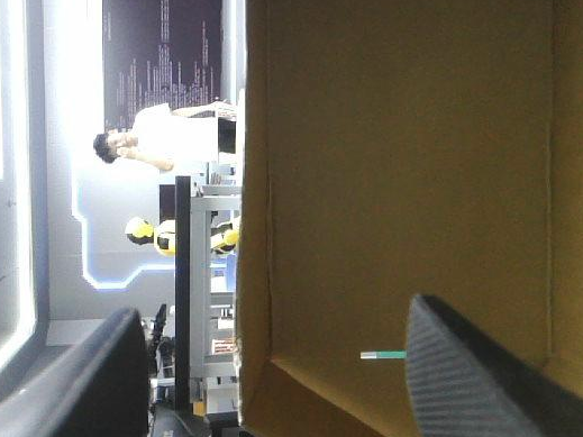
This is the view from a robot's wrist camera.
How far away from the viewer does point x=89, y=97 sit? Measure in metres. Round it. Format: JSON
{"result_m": 4.9}

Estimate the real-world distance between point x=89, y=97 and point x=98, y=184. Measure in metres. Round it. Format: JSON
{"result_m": 0.8}

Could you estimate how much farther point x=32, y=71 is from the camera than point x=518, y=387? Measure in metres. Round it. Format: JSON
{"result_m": 4.6}

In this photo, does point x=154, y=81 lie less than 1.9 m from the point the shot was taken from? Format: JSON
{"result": false}

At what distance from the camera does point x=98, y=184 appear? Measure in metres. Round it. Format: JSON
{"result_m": 5.1}

